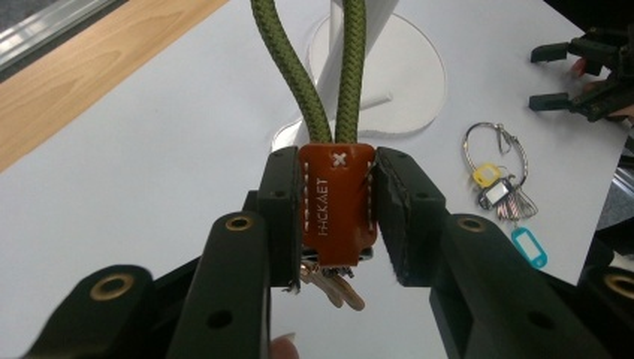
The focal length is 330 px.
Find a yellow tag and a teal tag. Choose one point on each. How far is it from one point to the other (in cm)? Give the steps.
Yellow tag: pixel (488, 174), depth ≈ 36.6 cm
Teal tag: pixel (527, 244), depth ≈ 35.7 cm
Offset in the image plane ≈ 8.7 cm
Depth offset = 36.6 - 35.7 = 0.9 cm
Distance = sqrt(offset in the image plane^2 + depth offset^2) = sqrt(8.7^2 + 0.9^2) = 8.7 cm
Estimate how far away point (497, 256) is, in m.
0.065
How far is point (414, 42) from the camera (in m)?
0.396
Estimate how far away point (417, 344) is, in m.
0.302
